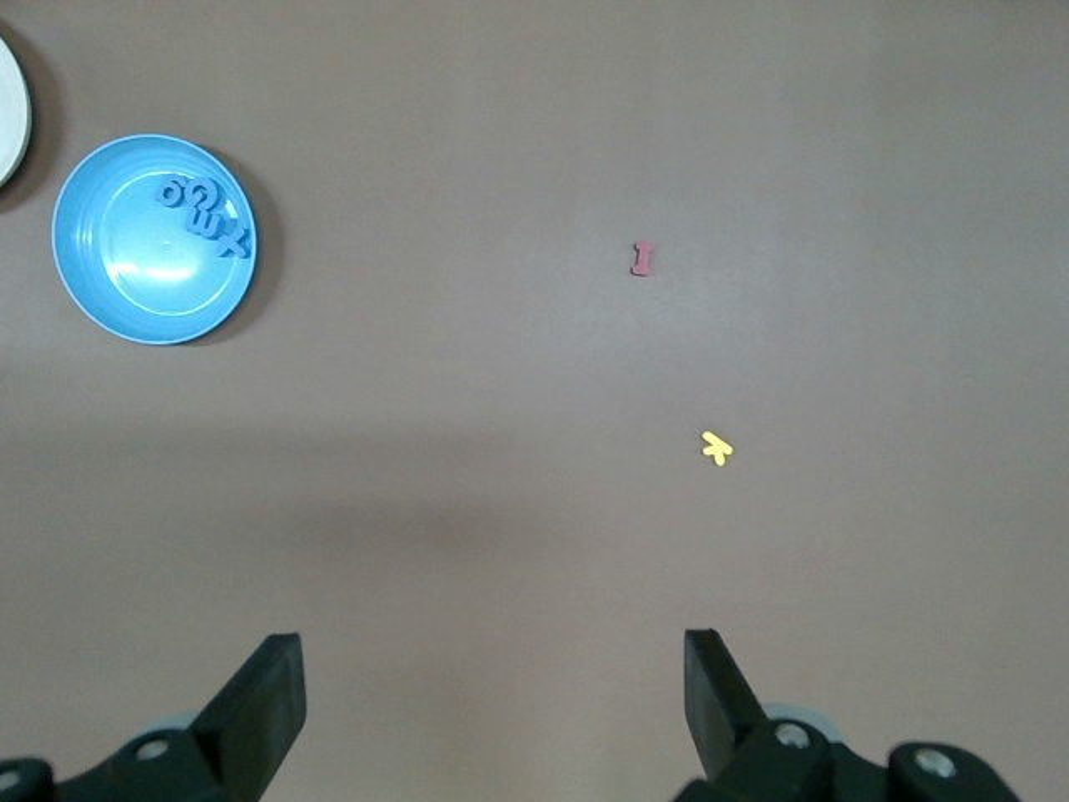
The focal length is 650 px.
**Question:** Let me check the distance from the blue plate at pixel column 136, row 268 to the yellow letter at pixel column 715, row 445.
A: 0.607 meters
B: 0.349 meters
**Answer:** A

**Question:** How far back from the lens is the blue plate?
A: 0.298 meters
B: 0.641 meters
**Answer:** B

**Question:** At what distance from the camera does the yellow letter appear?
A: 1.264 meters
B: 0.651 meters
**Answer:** B

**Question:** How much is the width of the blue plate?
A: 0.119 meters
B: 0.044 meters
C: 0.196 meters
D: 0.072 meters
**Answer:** C

